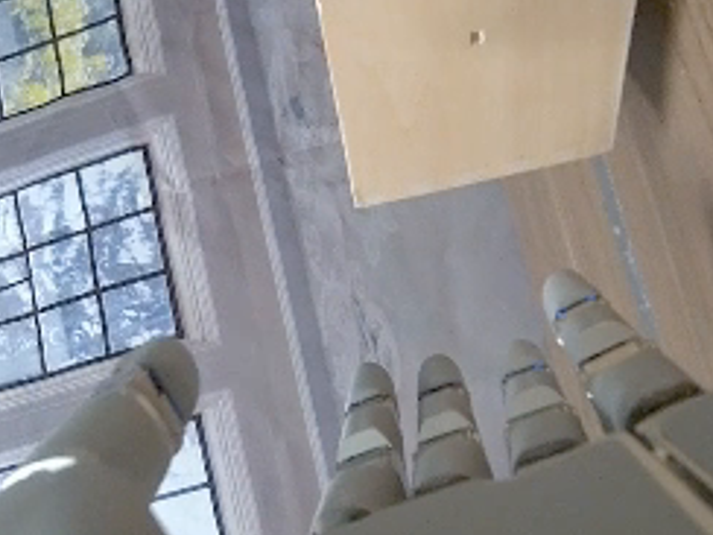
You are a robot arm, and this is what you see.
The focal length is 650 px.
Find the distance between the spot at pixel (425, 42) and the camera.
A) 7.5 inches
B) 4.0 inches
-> A
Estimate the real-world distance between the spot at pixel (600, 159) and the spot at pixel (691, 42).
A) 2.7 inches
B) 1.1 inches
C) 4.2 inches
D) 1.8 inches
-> C
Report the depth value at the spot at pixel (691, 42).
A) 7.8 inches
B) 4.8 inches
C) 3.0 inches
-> A
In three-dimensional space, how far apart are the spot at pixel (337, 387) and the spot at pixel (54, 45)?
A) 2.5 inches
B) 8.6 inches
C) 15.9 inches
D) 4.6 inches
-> C
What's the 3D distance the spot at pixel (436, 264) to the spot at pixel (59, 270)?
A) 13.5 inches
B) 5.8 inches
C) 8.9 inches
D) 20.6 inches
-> A
